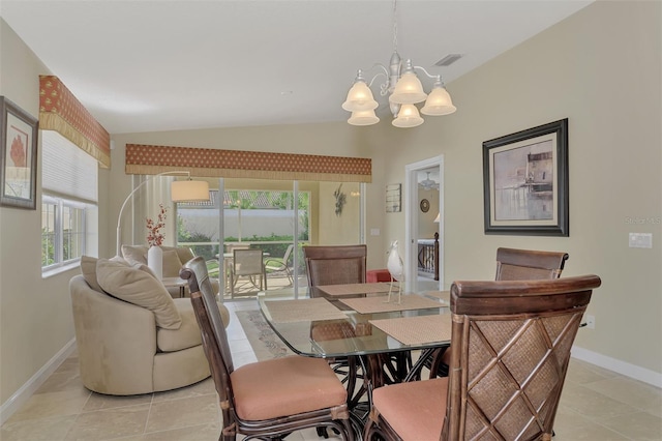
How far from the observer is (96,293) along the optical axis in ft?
8.66

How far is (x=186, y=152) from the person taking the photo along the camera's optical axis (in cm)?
564

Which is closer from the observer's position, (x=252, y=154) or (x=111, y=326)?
(x=111, y=326)

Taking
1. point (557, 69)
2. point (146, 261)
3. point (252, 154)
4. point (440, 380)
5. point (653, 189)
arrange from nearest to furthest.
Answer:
point (440, 380) → point (653, 189) → point (557, 69) → point (146, 261) → point (252, 154)

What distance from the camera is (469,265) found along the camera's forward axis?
4.55 m

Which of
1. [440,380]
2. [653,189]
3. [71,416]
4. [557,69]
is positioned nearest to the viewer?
[440,380]

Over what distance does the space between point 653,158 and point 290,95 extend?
11.5 feet

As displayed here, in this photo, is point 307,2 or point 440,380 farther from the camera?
point 307,2

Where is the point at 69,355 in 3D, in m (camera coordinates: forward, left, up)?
(3.45, 2.33, -1.20)

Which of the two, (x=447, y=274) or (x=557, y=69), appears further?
(x=447, y=274)

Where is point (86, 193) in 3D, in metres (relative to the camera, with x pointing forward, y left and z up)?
(4.43, 2.80, 0.31)

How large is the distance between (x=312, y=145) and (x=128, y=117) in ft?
8.82

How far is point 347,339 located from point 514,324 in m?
0.72

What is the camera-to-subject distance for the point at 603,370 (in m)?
3.04

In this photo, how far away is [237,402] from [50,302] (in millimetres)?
2443

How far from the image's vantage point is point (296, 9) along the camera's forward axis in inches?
104

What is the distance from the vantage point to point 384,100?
18.6ft

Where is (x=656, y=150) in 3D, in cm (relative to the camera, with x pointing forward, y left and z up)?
(274, -230, 49)

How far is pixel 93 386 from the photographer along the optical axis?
2.63 meters

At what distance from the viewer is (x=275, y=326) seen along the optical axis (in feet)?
5.67

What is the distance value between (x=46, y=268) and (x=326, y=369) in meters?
2.80

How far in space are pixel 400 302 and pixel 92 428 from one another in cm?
189

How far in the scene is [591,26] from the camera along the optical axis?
3154 mm
